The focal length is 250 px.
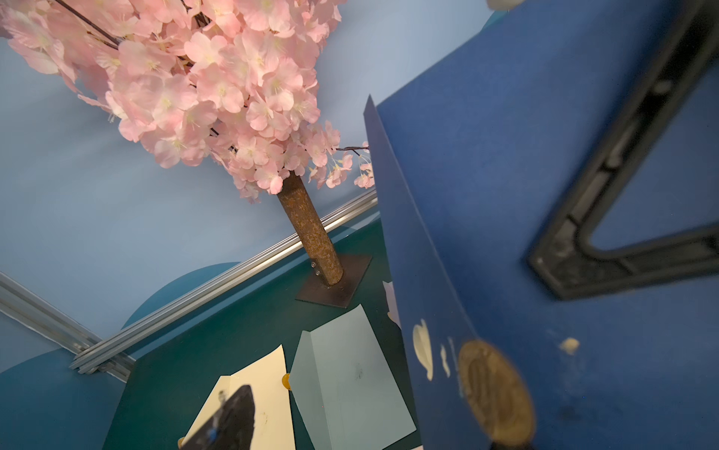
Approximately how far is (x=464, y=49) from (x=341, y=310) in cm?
43.3

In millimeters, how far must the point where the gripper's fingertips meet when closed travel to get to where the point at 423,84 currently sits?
113

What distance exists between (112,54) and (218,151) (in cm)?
11.5

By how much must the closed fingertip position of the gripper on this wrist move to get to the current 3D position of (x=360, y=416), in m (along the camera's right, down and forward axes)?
(0.008, 0.165, 0.245)

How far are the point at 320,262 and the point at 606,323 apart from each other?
0.455m

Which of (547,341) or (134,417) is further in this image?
(134,417)

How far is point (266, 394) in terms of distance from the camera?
410 mm

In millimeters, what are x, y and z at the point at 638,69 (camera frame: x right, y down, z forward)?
(74, -43, 66)

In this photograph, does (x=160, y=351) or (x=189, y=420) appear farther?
(x=160, y=351)

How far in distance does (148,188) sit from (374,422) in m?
0.527

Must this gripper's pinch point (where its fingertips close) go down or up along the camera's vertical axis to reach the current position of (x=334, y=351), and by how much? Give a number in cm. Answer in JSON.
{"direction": "down", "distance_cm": 11.7}

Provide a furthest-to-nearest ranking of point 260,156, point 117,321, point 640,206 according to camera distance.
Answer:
point 117,321, point 260,156, point 640,206

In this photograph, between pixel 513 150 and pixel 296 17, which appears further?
pixel 296 17

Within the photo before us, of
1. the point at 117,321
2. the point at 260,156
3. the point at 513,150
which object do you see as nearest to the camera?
the point at 513,150

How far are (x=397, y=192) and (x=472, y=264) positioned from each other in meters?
0.038

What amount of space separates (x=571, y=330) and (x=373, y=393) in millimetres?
339

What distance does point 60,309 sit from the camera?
0.500 m

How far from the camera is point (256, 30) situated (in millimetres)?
196

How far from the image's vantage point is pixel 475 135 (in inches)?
3.50

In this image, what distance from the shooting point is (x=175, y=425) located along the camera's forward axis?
43.2 cm

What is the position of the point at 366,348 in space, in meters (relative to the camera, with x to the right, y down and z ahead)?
(0.018, 0.157, 0.407)

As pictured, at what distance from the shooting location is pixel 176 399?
47.0 centimetres

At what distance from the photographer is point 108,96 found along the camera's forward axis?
19.7 cm

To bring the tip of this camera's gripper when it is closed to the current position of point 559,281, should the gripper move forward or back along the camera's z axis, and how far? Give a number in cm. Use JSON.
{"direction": "back", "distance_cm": 2.7}

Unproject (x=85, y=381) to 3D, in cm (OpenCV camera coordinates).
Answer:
(-55.1, 25.9, 51.1)

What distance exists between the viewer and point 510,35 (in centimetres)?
8.6

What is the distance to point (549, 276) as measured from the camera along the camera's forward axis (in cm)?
6.9
